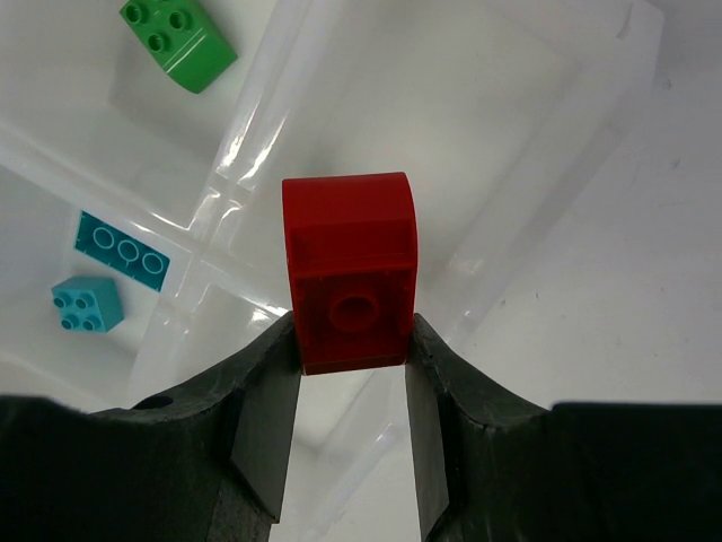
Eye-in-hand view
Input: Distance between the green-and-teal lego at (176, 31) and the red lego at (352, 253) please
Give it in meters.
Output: 0.180
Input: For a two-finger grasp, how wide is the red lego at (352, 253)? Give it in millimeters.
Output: 30
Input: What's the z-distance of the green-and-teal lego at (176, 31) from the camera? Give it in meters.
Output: 0.215
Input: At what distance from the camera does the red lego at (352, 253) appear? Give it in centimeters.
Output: 10.7
